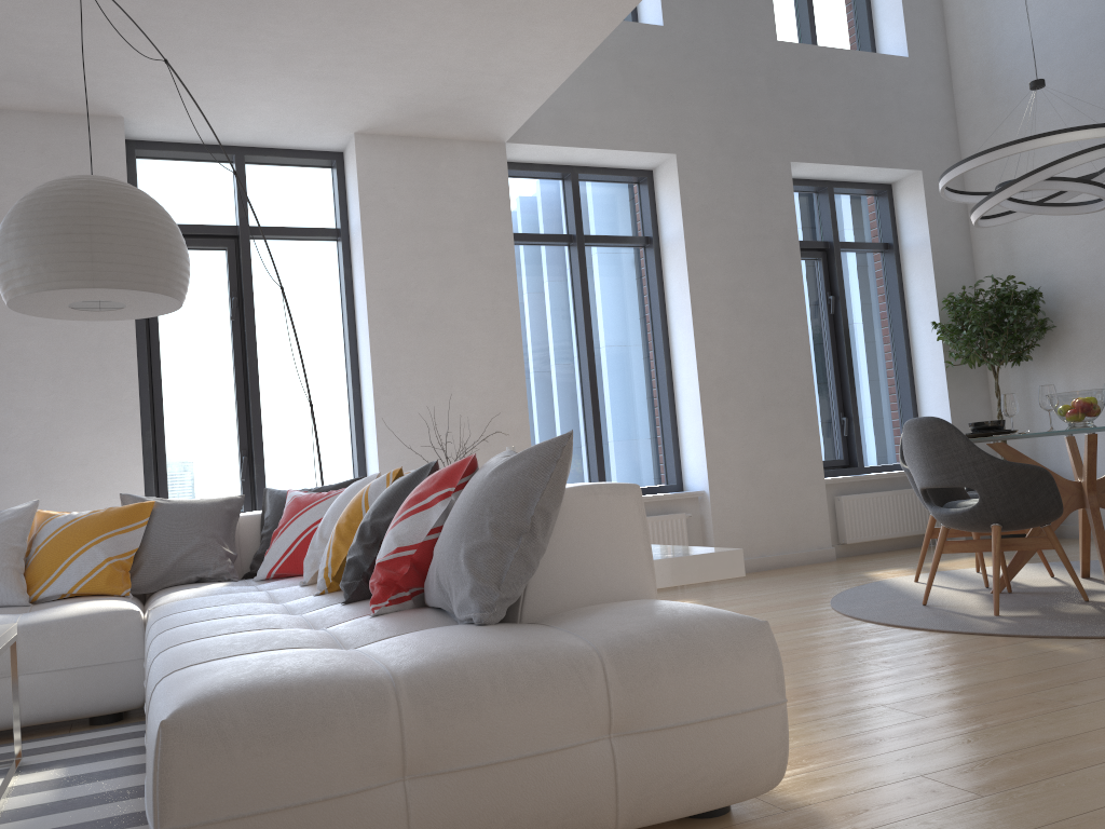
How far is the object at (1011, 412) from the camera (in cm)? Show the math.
Endpoints: (1010, 393), (1012, 432)
True span ≈ 20.3 cm
Apparent span = sqrt((1012 - 1010)^2 + (432 - 393)^2) = 39 px
Focal length ≈ 960 px
Distance from the camera = focal length * true span / apparent span = 960 * 20.3 / 39 = 499.7 cm
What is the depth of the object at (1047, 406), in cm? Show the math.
Endpoints: (1052, 384), (1049, 429)
True span ≈ 21.1 cm
Apparent span = sqrt((1052 - 1049)^2 + (429 - 384)^2) = 45 px
Distance from the camera = focal length * true span / apparent span = 960 * 21.1 / 45 = 450.1 cm
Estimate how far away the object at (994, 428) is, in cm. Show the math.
Endpoints: (966, 435), (1014, 429)
True span ≈ 22.7 cm
Apparent span = sqrt((1014 - 966)^2 + (435 - 429)^2) = 48 px
Distance from the camera = focal length * true span / apparent span = 960 * 22.7 / 48 = 454.0 cm
